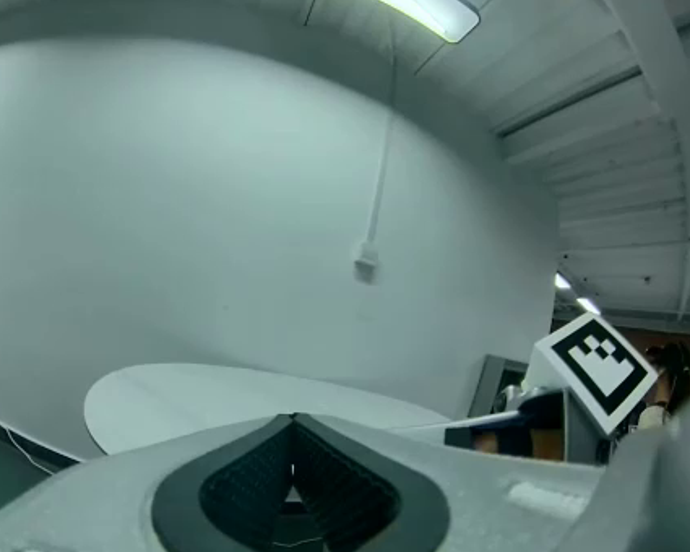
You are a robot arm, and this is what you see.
Depth ordering question: the point at (314,343) in front of the point at (213,219) relative to the camera? Reply YES or NO.
NO
Depth ordering question: the point at (286,385) in front of the white curved table near (203,401) relative to the camera? Reply YES or NO.
NO
Depth ordering question: the point at (177,369) in front of the point at (306,278) relative to the camera? Reply YES or NO.
YES
Give me the range from the camera to the point at (81,320).
From the viewpoint of this photo, the point at (81,320) is 24.3 inches away.
Distance of the point at (294,245) from the lens?
By my estimate, the point at (294,245) is 39.8 inches from the camera.
Distance between the white curved table near (203,401) and the point at (177,369) please
In the real scene, the white curved table near (203,401) and the point at (177,369) are separated by 8.7 inches, point to point.
